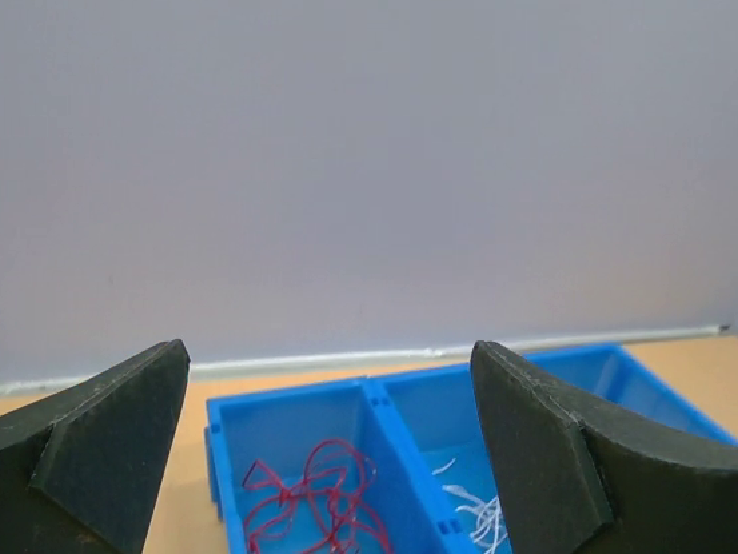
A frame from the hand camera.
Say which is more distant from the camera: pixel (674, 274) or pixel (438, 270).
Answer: pixel (674, 274)
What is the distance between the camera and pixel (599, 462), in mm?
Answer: 78
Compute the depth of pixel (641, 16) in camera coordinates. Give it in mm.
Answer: 602
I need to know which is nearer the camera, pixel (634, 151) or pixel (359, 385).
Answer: pixel (359, 385)
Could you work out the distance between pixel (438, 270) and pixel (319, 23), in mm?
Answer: 331
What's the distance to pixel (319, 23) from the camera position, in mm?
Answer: 514
